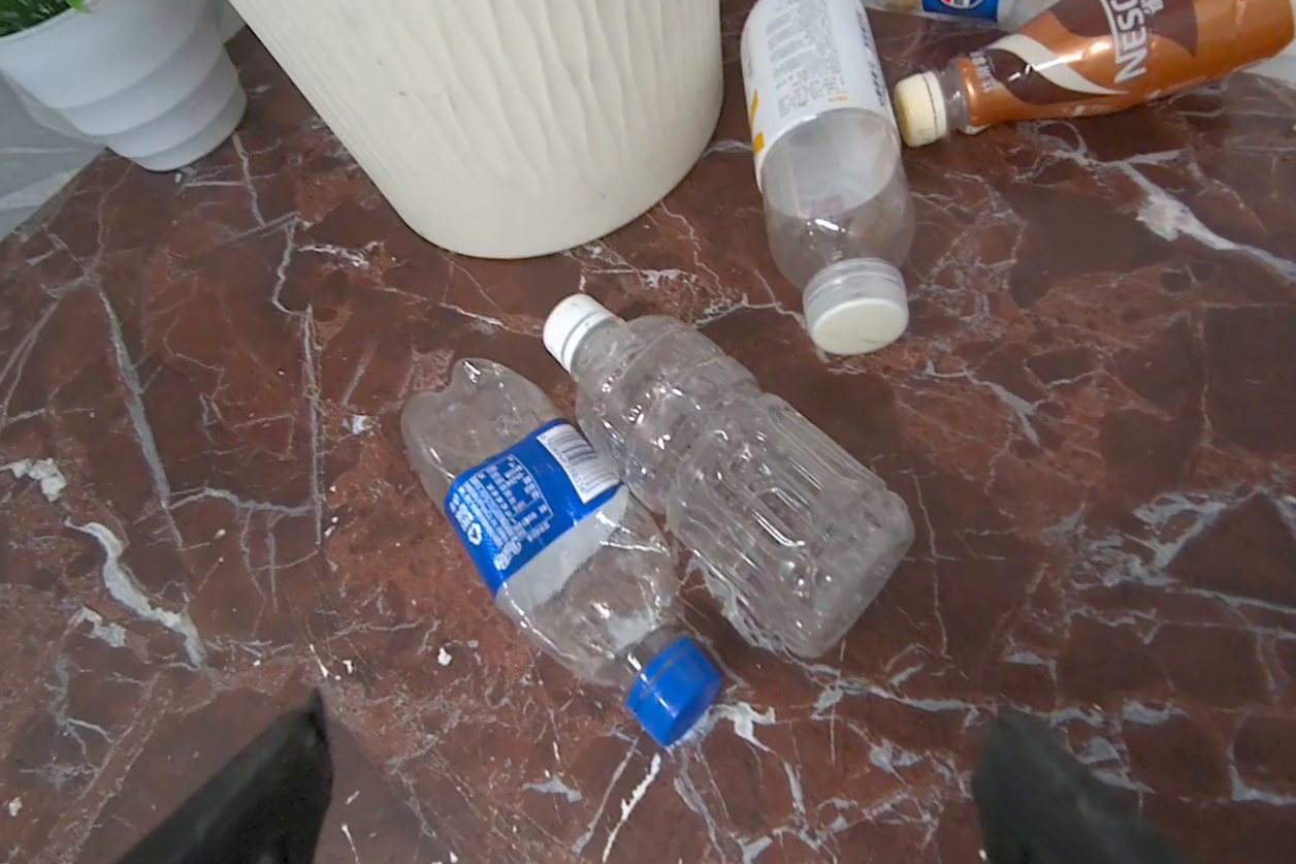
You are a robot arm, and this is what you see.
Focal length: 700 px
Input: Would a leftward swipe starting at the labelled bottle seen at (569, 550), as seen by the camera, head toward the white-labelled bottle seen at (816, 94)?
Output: no
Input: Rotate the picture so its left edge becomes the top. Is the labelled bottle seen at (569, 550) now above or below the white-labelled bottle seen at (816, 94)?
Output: above
